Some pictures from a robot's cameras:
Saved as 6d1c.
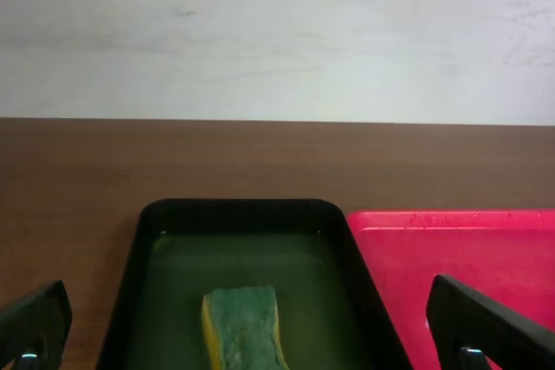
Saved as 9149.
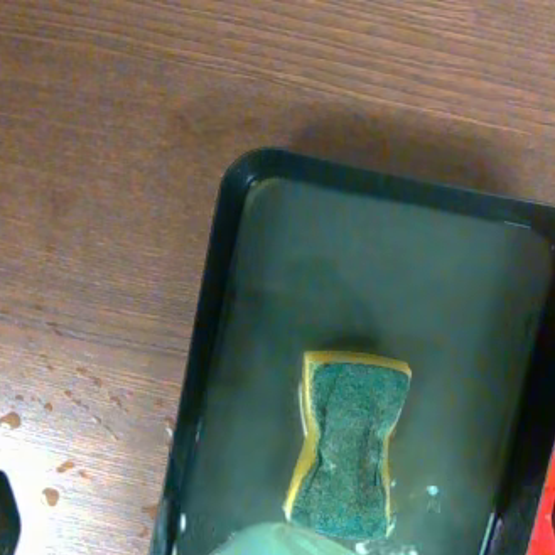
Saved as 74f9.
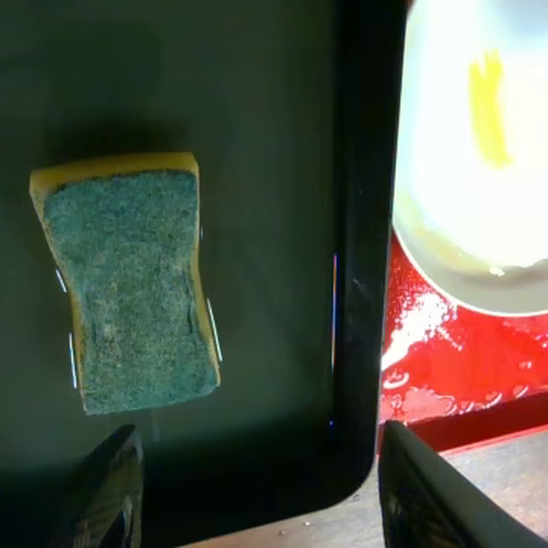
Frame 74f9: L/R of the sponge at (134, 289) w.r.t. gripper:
left
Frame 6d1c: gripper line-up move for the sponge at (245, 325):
0.2 in to the left, then 5.3 in down
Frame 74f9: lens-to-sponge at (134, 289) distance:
6.9 in
